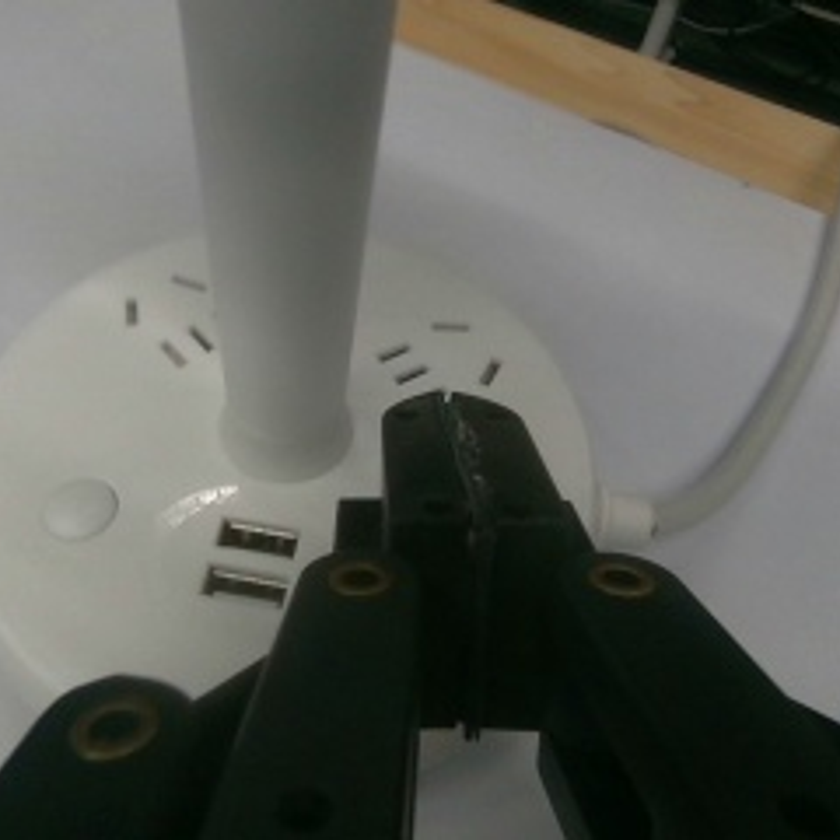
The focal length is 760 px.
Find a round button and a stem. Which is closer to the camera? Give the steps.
Round button: pixel (82, 512), depth ≈ 12.7 cm
Stem: pixel (285, 225), depth ≈ 9.3 cm
Comparison: 9.3 < 12.7
Answer: stem
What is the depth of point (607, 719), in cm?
6.1
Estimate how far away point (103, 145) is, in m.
0.231
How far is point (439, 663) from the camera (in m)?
0.079
